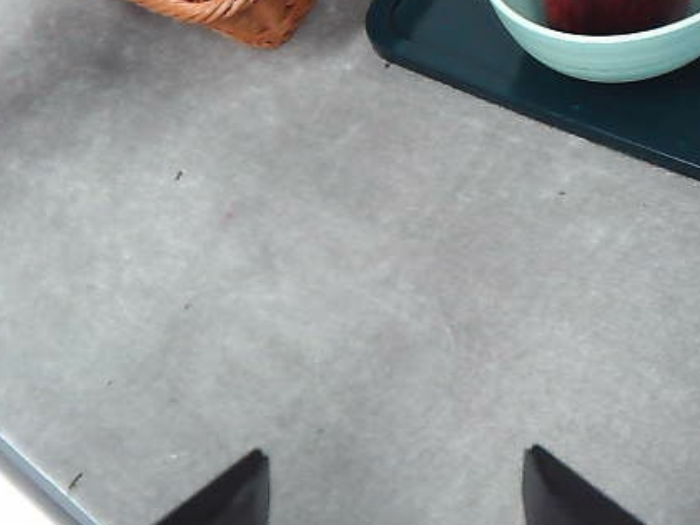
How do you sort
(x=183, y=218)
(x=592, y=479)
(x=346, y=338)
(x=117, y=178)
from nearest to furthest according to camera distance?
1. (x=592, y=479)
2. (x=346, y=338)
3. (x=183, y=218)
4. (x=117, y=178)

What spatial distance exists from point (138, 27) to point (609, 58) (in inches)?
11.47

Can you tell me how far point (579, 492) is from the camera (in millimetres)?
100

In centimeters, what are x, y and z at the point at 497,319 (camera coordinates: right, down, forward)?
(6.1, 2.4, 30.3)

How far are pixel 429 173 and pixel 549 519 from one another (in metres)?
0.257

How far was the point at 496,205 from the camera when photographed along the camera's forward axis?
1.071 ft

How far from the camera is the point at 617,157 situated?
317 mm

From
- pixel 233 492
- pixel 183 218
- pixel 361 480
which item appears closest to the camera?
pixel 233 492

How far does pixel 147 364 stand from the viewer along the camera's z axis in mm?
355

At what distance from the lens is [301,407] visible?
12.46 inches

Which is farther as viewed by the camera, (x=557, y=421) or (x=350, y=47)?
(x=350, y=47)

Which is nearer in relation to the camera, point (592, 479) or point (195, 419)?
point (592, 479)

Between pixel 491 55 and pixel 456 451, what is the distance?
0.189 meters

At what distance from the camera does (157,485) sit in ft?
1.067

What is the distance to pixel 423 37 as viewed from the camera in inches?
14.92

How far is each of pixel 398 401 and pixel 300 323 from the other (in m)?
0.060

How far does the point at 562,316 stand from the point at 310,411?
112 millimetres

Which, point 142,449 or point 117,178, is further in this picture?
point 117,178

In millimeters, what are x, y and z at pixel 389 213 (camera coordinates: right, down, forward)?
(18, -22, 343)

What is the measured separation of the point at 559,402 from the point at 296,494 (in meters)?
0.111

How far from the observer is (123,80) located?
44.5 centimetres

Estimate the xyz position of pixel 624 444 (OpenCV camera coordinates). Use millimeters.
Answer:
(100, 66, 266)

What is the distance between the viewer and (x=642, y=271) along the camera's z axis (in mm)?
291
